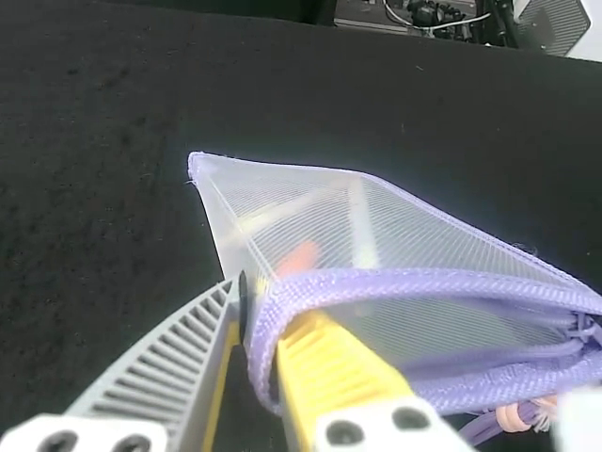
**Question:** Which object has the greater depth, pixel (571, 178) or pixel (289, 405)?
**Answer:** pixel (571, 178)

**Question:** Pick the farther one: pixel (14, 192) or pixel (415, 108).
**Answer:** pixel (415, 108)

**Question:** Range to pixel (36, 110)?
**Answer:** 30.1cm

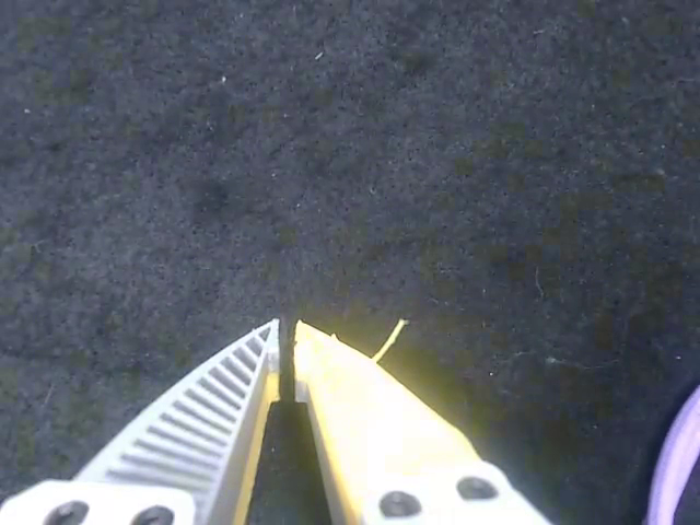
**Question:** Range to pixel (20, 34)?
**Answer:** 15.2cm

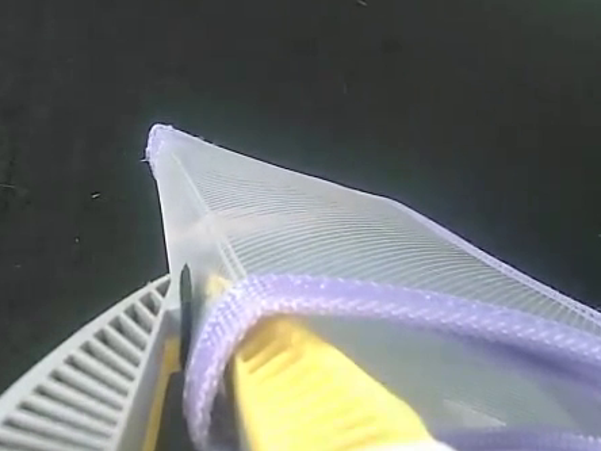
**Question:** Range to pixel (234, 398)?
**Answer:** 10.3cm

